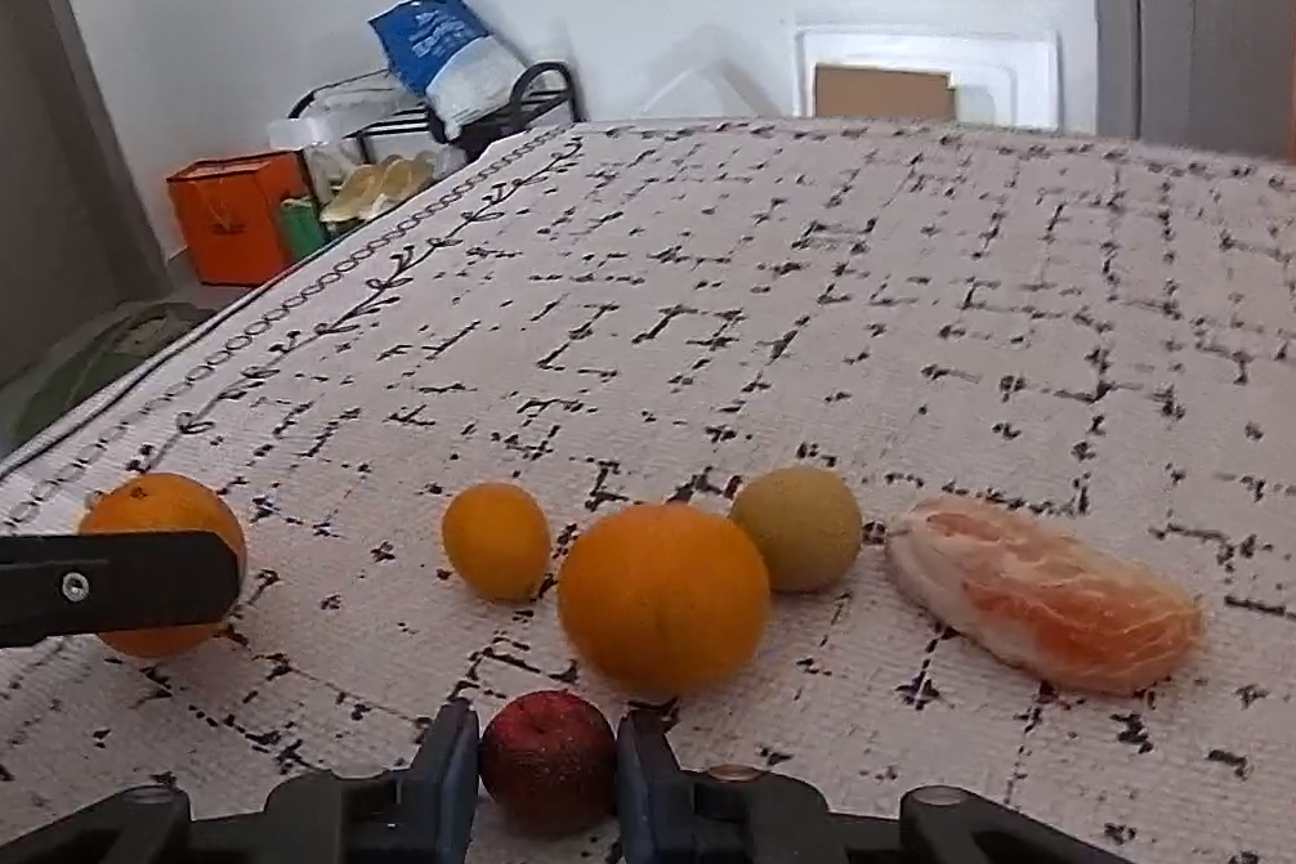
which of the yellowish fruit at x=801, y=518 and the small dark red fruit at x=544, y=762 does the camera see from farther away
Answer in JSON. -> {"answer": "yellowish fruit"}
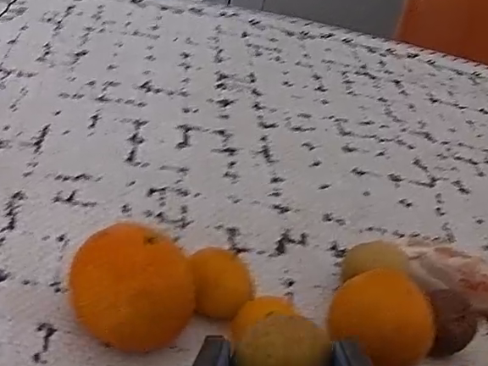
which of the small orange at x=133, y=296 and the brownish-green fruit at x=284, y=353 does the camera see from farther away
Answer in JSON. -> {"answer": "small orange"}
